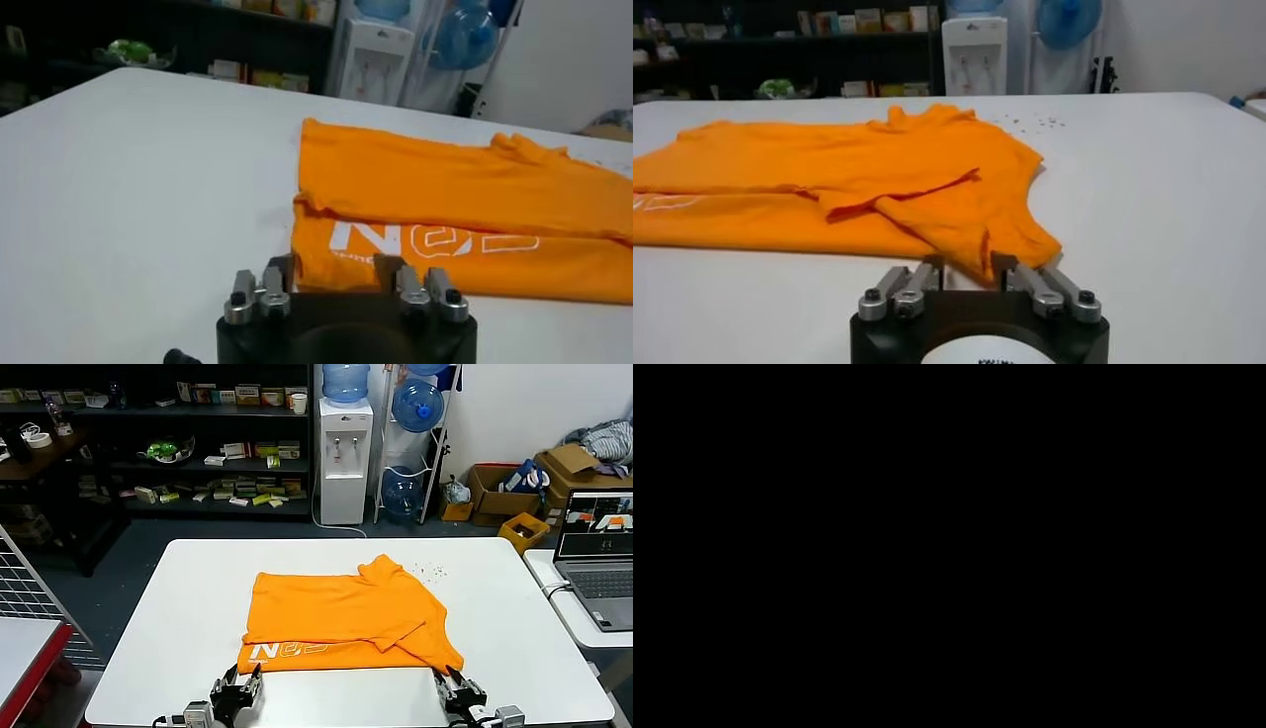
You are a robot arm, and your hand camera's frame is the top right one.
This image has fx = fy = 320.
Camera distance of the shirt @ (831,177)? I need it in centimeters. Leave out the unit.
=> 37.0
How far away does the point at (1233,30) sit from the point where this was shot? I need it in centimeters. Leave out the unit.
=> 162.4
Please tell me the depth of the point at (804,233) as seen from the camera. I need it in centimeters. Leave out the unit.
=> 27.3
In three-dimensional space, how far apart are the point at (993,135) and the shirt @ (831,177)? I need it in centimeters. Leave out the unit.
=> 21.8
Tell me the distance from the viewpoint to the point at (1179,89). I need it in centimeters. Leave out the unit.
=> 178.6
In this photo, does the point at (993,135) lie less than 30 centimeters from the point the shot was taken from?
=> no
